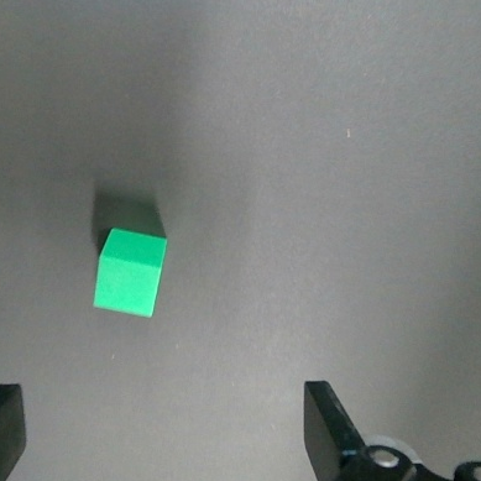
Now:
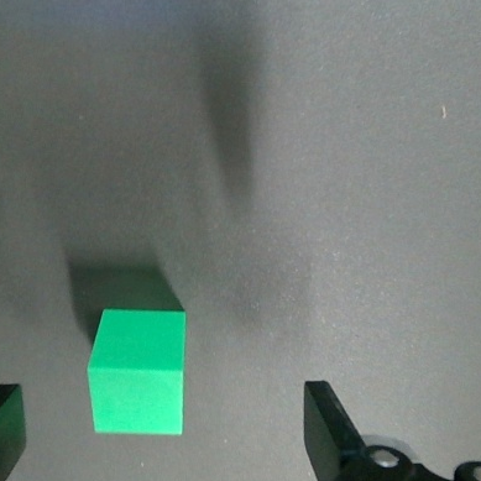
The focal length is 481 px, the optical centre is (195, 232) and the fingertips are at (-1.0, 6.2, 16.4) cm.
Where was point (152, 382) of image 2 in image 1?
[139, 273]
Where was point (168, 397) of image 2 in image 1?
[148, 286]
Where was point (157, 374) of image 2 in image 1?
[144, 267]
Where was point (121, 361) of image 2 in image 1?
[122, 256]
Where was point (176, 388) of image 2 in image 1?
[154, 280]
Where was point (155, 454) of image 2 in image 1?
[125, 347]
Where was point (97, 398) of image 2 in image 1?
[102, 278]
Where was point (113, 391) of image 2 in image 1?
[113, 274]
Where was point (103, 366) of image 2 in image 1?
[110, 256]
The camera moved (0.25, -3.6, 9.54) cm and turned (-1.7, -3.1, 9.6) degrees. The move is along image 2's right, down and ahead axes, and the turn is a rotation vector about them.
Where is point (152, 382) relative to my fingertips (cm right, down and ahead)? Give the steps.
Same point in image 1: (139, 273)
Lens distortion: small
With the camera's turn undone = (139, 273) rotated by (1.7, 3.1, -9.6) degrees = (172, 265)
Shift in y = 265 - 382 = -117 px
Pixels from centre = 265 - 232 = 33 px
Depth = (focal length * move down - pixels from centre * move ahead) / shift = (481 * (-3.6) - 33 * 9.54) / (-117) = (-1731.6 - 314.82) / (-117) = -2046.42 / (-117) = 17.5 cm
Right of the camera = (x - centre x) * depth / focal length = (152 - 195) * 17.5 / 481 = -1.6 cm
Down from the camera = (y - centre y) * depth / focal length = (382 - 232) * 17.5 / 481 = 5.5 cm
From the fingertips = (right, down, depth) - fingertips = (-1.6, 5.5, 17.5) - (-1.0, 6.2, 16.4) = (-0.6, -0.7, 1.1) cm
Between the fingers? maybe
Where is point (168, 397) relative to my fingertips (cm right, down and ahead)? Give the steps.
Same point in image 1: (148, 286)
Lens distortion: small
With the camera's turn undone = (148, 286) rotated by (1.7, 3.1, -9.6) degrees = (183, 276)
Shift in y = 276 - 397 = -121 px
Pixels from centre = 276 - 232 = 44 px
Depth = (focal length * move down - pixels from centre * move ahead) / shift = (481 * (-3.6) - 44 * 9.54) / (-121) = (-1731.6 - 419.76) / (-121) = -2151.36 / (-121) = 17.8 cm
Right of the camera = (x - centre x) * depth / focal length = (168 - 195) * 17.8 / 481 = -1.0 cm
Down from the camera = (y - centre y) * depth / focal length = (397 - 232) * 17.8 / 481 = 6.1 cm
From the fingertips = (right, down, depth) - fingertips = (-1.0, 6.1, 17.8) - (-1.0, 6.2, 16.4) = (0.0, -0.1, 1.4) cm
Between the fingers? maybe
